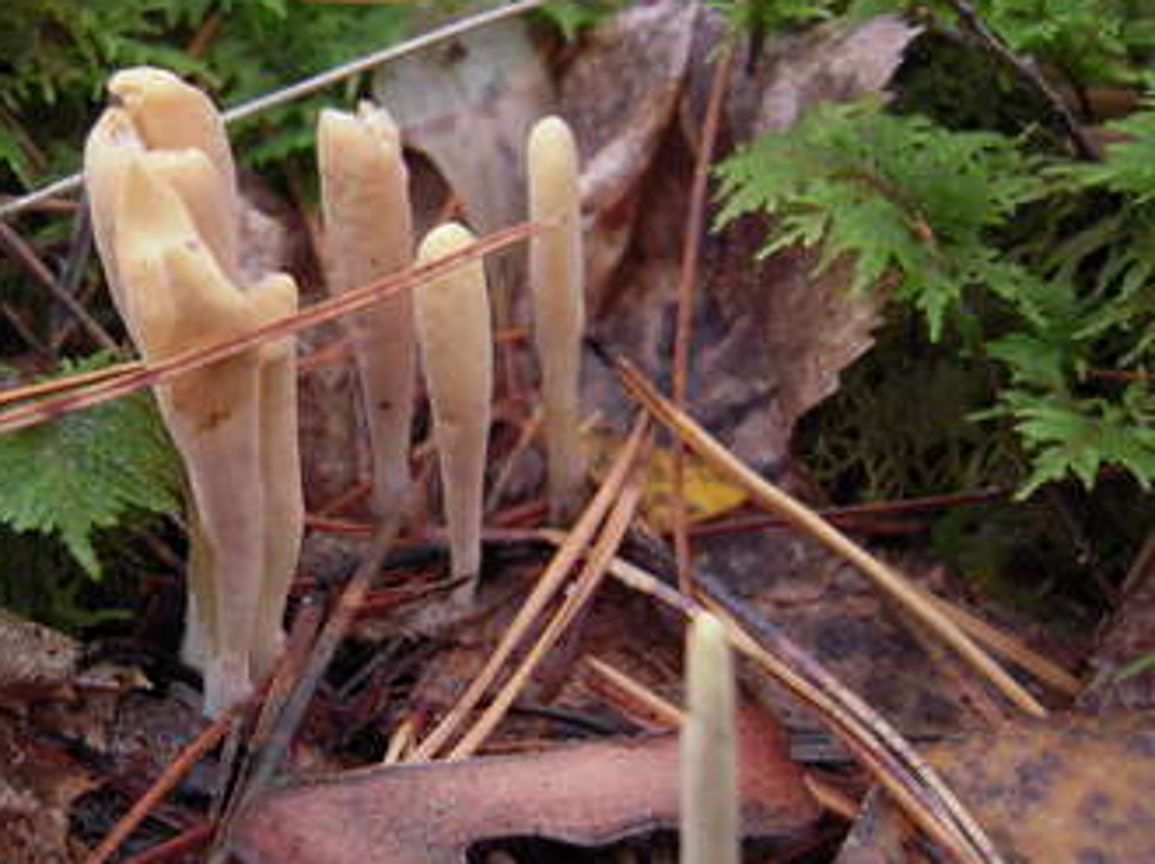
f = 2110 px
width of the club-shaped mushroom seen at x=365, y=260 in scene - 0.7cm
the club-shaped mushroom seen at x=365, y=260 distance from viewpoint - 18.1cm
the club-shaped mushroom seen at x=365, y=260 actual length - 3.4cm
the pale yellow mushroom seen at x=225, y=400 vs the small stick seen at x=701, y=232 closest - The pale yellow mushroom
